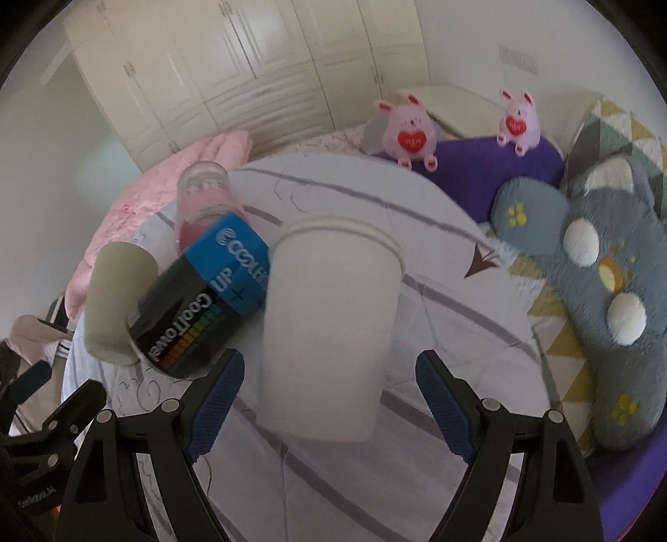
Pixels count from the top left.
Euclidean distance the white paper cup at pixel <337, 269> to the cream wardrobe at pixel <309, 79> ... 71 inches.
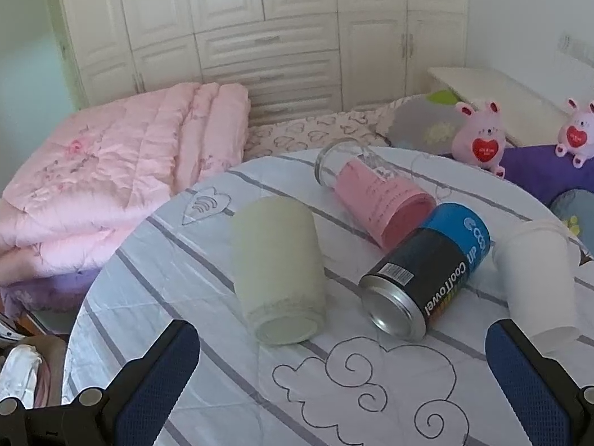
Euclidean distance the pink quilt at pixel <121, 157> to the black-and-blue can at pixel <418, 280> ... 38 inches.
